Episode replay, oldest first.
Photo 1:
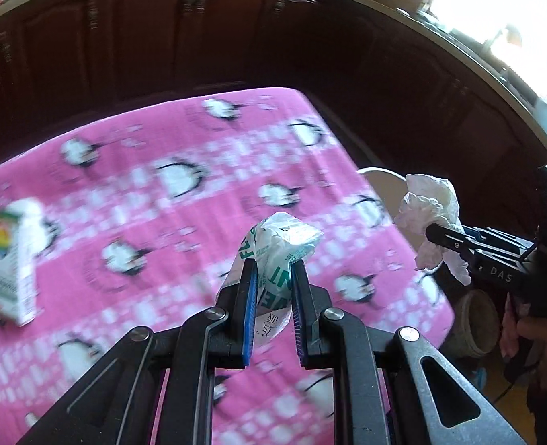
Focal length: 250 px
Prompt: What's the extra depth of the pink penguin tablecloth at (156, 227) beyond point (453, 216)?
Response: ~42 millimetres

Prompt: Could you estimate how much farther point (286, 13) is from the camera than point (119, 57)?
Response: ~211 millimetres

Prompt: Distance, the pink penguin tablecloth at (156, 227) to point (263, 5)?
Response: ~1184 millimetres

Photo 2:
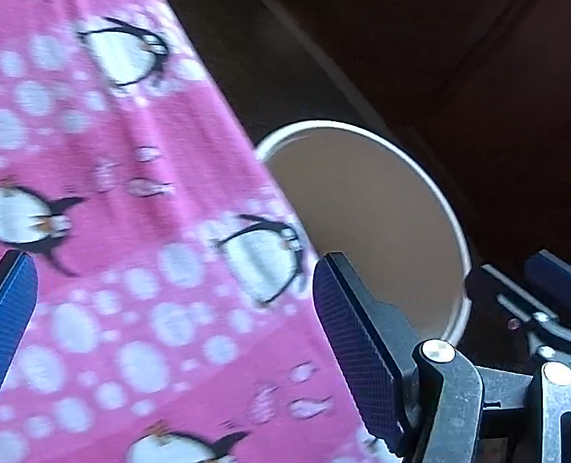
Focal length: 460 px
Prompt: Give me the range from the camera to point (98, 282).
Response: ~202 millimetres

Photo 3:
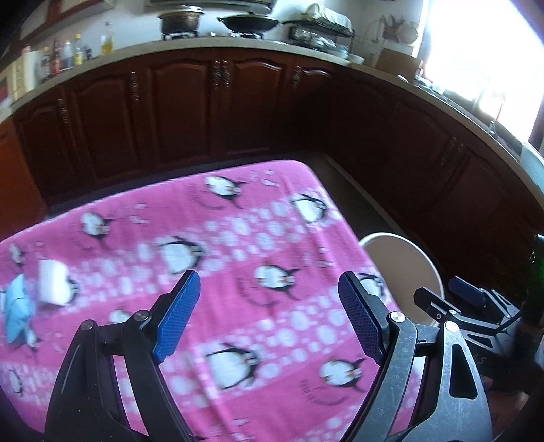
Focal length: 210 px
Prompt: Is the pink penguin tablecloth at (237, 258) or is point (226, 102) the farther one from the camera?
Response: point (226, 102)

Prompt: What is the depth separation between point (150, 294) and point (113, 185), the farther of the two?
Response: ~741 millimetres

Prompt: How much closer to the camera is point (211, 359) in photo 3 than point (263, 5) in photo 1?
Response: 658 millimetres

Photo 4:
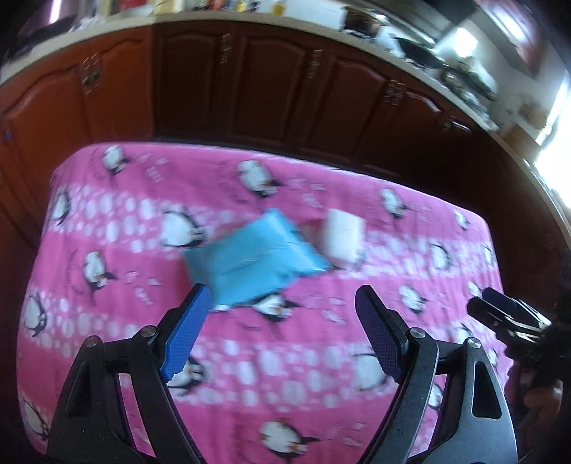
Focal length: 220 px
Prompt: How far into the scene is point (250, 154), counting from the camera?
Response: ~254 millimetres

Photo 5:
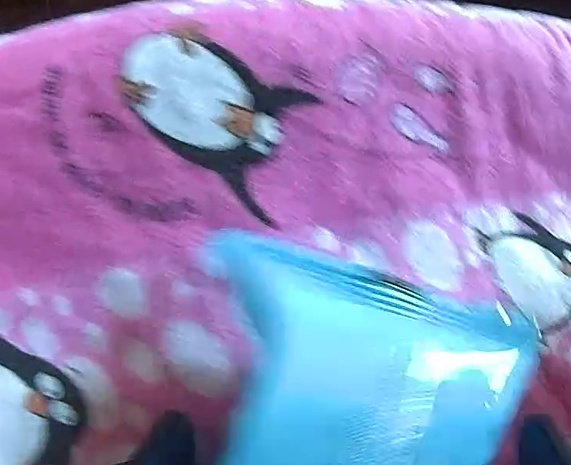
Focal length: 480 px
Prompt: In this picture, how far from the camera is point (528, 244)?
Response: ~167 millimetres

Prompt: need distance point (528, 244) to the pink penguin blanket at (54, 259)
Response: ~164 millimetres

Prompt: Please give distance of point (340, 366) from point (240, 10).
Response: ~106 millimetres

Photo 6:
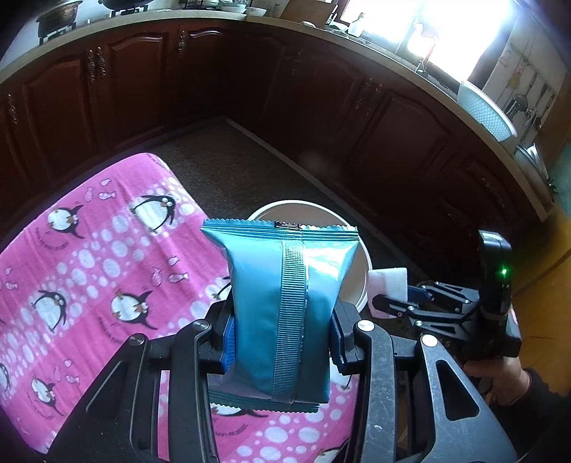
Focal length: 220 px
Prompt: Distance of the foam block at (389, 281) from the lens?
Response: ~220 millimetres

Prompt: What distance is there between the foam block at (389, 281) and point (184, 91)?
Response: ~1289 millimetres

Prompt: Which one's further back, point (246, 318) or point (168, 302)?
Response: point (168, 302)

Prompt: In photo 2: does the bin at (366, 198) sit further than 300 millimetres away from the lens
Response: yes

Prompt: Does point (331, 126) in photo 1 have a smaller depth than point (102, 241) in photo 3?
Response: no

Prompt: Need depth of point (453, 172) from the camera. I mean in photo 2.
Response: ~1098 millimetres

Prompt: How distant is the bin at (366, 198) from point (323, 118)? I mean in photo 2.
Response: ~693 millimetres

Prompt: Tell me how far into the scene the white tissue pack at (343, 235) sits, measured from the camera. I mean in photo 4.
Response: ~239 millimetres

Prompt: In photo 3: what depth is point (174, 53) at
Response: ~636 millimetres

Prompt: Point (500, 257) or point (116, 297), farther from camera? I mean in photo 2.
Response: point (500, 257)

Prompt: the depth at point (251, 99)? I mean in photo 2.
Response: ~1106 millimetres

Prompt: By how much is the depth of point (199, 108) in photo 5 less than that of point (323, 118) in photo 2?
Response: 1055 millimetres

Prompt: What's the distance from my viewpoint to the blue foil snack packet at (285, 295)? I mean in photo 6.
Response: ~86 millimetres

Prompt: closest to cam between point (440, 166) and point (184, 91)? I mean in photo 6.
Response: point (440, 166)

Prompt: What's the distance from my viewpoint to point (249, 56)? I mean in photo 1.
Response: ~1077 millimetres

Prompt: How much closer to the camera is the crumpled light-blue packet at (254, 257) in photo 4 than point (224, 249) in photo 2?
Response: 51 millimetres

